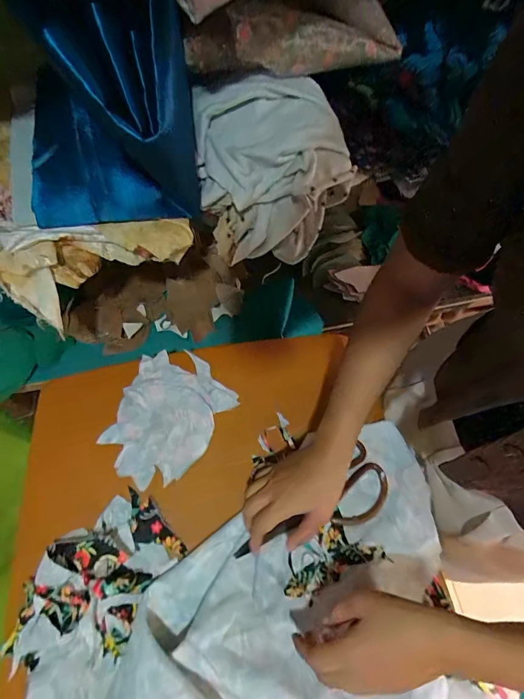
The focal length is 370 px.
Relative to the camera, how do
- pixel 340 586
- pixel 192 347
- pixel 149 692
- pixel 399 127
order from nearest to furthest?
pixel 149 692, pixel 340 586, pixel 399 127, pixel 192 347

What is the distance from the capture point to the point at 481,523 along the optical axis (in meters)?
0.439

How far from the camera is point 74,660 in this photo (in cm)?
38.6

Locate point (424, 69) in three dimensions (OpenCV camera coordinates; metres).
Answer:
(0.193, -0.334, 0.439)

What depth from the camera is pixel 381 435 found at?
1.665ft

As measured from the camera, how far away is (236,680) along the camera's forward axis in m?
0.359

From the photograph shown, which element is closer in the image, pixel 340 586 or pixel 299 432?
pixel 340 586

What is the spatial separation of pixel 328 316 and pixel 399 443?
0.266 meters

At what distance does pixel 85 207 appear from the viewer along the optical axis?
1.303 ft

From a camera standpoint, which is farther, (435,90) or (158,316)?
(158,316)

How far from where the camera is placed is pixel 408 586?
0.399 m

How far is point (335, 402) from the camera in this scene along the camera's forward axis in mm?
400

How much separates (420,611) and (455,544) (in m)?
0.225

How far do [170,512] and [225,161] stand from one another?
42.0 centimetres

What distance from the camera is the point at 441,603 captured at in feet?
1.299

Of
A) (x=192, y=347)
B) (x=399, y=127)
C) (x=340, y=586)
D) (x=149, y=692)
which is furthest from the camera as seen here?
(x=192, y=347)

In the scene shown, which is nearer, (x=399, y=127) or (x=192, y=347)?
(x=399, y=127)

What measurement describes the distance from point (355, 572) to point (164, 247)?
1.397ft

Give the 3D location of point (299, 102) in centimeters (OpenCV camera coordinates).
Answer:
(4.2, -27.6, 41.2)

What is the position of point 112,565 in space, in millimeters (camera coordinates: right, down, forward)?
(-168, 242, 412)

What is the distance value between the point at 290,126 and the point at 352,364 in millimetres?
267

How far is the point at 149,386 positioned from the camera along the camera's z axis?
51.6 cm

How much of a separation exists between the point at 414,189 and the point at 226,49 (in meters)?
0.283
